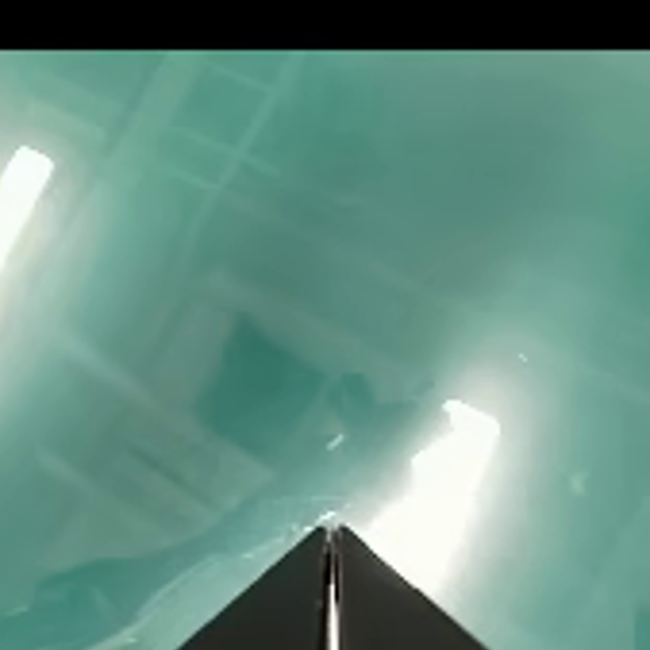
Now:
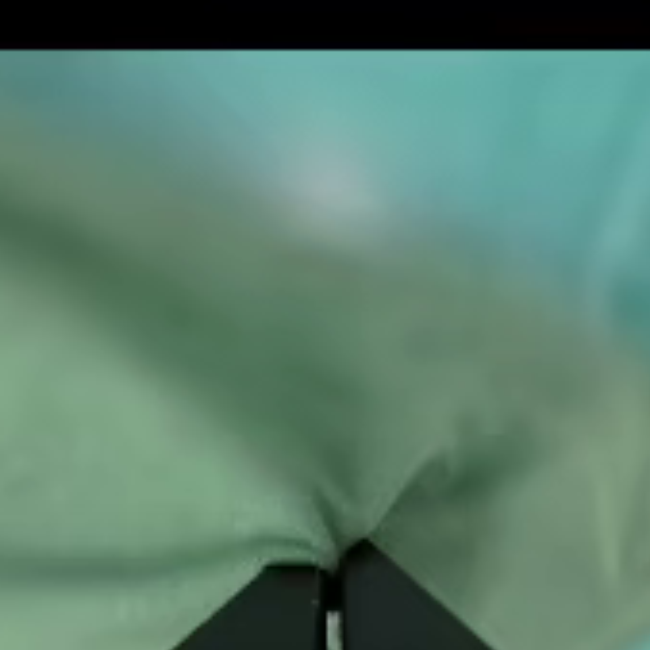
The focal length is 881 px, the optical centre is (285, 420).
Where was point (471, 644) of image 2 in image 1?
on the gripper
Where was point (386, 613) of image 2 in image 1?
on the gripper
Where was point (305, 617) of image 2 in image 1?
on the gripper
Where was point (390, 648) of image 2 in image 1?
on the gripper
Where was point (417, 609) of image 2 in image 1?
on the gripper
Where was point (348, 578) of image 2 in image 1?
on the gripper
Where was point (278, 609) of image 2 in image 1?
on the gripper
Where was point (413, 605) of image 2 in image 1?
on the gripper
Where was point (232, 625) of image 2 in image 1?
on the gripper
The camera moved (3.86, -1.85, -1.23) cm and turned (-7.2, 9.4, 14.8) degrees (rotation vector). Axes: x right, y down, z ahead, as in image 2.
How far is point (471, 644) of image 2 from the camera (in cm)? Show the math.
In image 1: it moves with the camera, so can't triangulate
Estimated depth ≈ 12.0 cm
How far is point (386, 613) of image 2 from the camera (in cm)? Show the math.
In image 1: it moves with the camera, so can't triangulate
Estimated depth ≈ 13.0 cm
